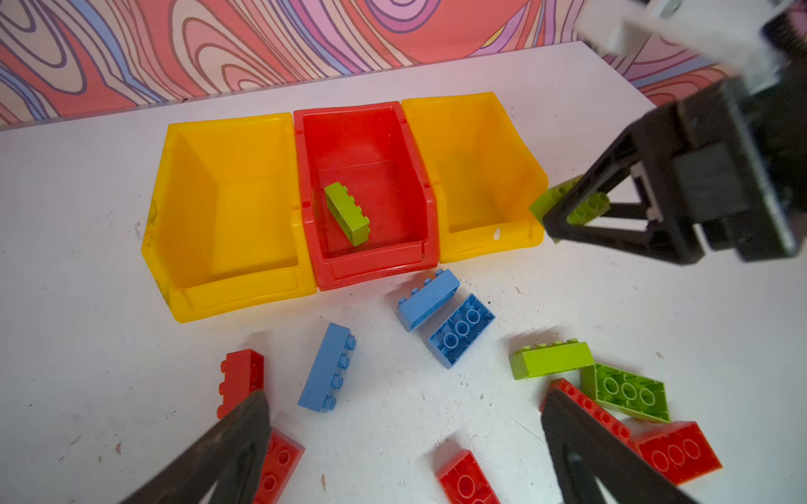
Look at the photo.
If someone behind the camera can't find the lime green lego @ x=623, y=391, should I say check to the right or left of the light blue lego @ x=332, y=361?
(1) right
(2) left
(1)
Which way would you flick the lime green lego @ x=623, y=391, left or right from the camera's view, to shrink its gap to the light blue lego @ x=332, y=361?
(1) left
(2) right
(1)
